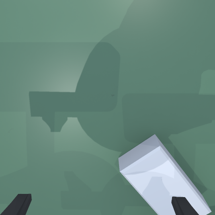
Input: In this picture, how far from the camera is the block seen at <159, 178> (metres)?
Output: 0.159 m
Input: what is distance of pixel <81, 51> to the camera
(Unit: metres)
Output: 0.149 m
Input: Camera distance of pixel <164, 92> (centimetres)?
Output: 15.9 cm
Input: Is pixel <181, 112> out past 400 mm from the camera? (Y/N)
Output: N
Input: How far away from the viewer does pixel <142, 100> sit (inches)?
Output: 6.3 in
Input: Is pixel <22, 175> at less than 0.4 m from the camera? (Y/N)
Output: Y
